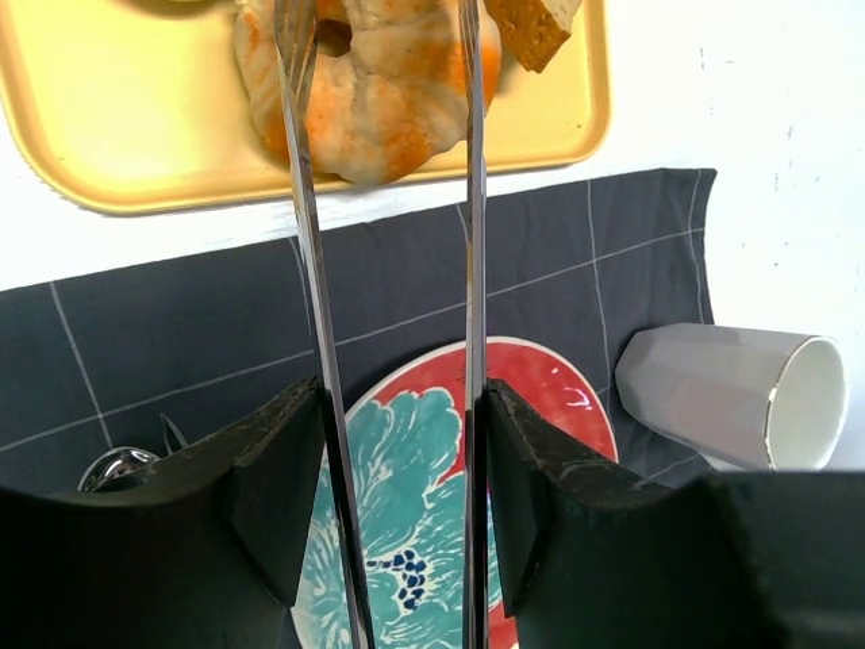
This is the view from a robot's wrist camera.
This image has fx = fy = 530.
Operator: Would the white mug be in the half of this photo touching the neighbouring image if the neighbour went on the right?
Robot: Yes
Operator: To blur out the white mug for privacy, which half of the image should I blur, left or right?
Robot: Right
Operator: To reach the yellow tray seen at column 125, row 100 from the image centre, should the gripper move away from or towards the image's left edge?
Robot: Towards
